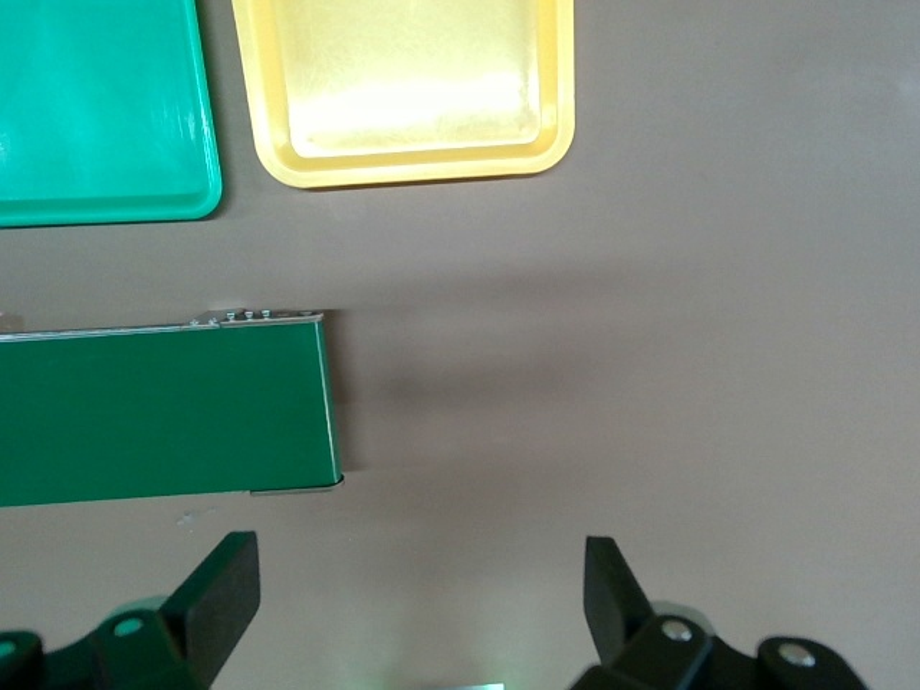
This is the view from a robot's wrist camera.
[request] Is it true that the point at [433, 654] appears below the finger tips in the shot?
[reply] yes
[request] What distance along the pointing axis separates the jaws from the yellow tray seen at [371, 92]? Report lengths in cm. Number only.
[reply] 33.9
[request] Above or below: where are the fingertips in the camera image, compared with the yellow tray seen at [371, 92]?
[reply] below
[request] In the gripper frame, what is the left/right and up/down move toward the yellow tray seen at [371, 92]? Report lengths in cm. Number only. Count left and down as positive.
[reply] 6.5, -24.0
